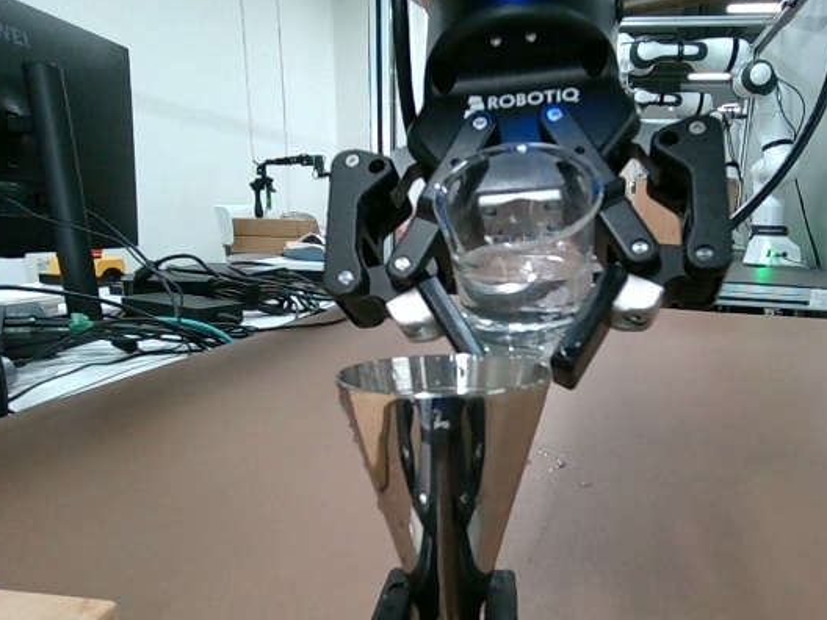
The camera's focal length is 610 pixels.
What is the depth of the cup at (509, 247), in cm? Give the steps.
True size ≈ 5.1 cm
Edges: (446, 241), (593, 257)
Size in pixels = √((593 - 446)² + (257 - 241)²) = 148 px
Depth = focal length · true size / size in pixels = 610 · 5.1 / 148 = 21.0 cm
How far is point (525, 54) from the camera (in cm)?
23.7
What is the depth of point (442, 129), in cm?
24.1
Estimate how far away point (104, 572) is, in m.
0.29
